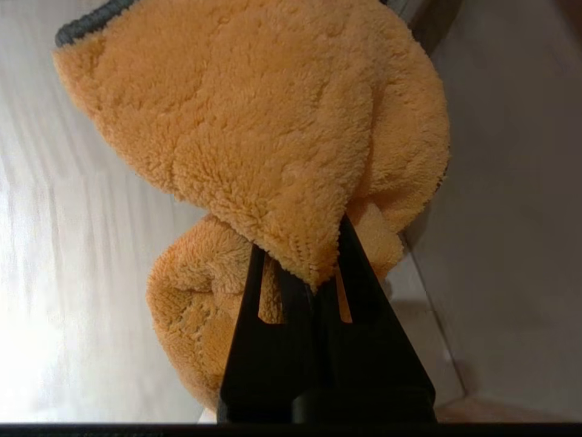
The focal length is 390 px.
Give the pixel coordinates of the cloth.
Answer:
[271, 133]

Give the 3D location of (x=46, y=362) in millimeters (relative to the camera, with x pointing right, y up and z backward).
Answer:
(-135, -80, -208)

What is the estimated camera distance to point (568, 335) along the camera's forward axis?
0.546 feet

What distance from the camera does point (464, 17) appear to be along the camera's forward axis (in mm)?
163

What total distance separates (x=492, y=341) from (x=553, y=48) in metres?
0.147

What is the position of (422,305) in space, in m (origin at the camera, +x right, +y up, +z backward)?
(0.084, -0.056, -0.257)

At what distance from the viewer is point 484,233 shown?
192 millimetres

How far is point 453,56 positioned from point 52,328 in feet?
0.815

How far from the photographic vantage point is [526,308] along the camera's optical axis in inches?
7.21

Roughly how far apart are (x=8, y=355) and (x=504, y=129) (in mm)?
269

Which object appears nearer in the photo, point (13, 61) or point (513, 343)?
point (513, 343)

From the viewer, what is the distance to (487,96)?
0.165 meters

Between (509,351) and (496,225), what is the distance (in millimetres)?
71

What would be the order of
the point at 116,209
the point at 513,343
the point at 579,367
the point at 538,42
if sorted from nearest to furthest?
the point at 538,42 → the point at 579,367 → the point at 513,343 → the point at 116,209

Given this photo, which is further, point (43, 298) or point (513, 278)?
point (43, 298)

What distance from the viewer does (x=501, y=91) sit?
0.519 feet

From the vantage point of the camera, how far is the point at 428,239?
238mm

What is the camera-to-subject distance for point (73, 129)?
0.250m
